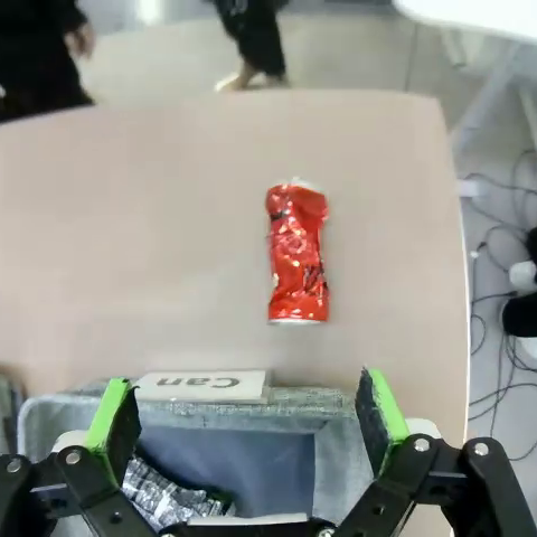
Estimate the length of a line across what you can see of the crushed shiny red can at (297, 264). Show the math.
True span ≈ 11.5 cm
Edge pixels: (296, 183), (298, 320)
Span in the image = sqrt((298 - 296)^2 + (320 - 183)^2) = 137 px
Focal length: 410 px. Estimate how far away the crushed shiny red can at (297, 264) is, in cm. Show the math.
Depth = focal length * true span / span in the image = 410 * 11.5 / 137 = 34.4 cm
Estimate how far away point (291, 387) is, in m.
0.353
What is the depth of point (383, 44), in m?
1.335
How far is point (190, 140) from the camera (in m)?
0.413
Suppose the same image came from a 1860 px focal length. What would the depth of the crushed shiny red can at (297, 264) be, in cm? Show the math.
Depth = focal length * true span / span in the image = 1860 * 11.5 / 137 = 156.1 cm
